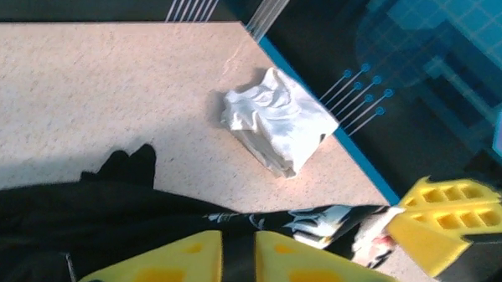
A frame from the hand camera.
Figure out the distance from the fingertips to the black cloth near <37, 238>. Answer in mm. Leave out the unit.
250

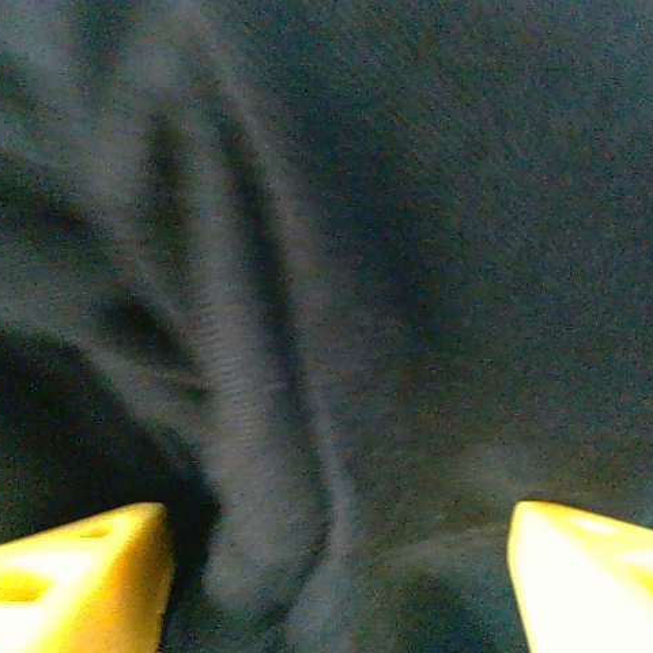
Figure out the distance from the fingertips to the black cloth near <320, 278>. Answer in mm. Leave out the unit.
49

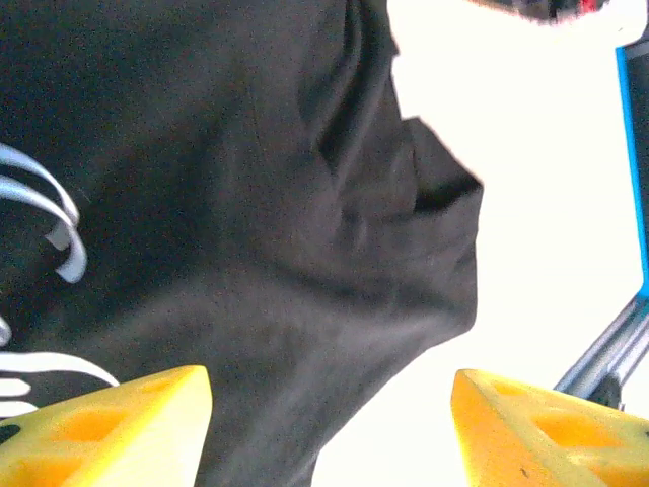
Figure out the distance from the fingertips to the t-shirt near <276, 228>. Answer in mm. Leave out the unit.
104

